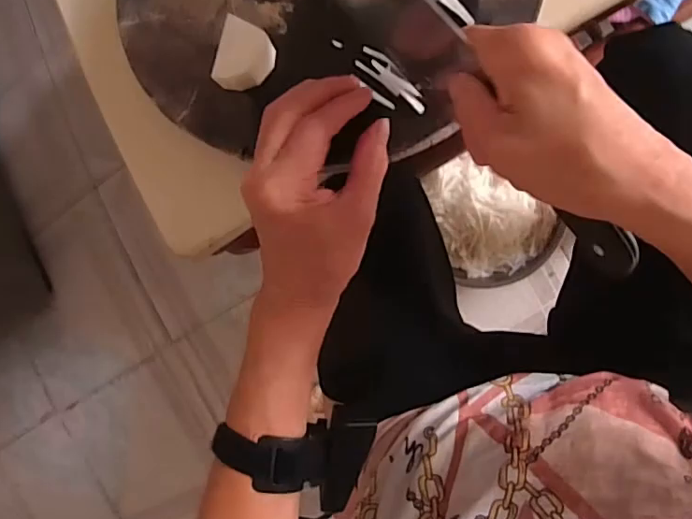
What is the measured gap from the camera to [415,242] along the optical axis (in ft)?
1.923

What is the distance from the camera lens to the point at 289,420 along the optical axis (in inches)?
13.20

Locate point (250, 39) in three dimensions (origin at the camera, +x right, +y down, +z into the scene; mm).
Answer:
(-59, -134, 330)

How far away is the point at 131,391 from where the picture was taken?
0.961 metres

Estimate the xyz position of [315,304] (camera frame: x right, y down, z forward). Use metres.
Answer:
(-0.018, 0.026, 0.334)

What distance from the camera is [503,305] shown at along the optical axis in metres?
0.815

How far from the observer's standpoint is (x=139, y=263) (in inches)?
37.37

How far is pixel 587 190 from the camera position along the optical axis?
0.214 meters

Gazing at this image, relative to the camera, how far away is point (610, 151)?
207 millimetres

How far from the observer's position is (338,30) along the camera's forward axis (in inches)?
13.82

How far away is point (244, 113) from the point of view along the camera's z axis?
14.27 inches

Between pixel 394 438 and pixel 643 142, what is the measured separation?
0.307 metres

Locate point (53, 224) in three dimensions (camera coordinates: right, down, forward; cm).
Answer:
(-54.9, -6.3, 98.3)
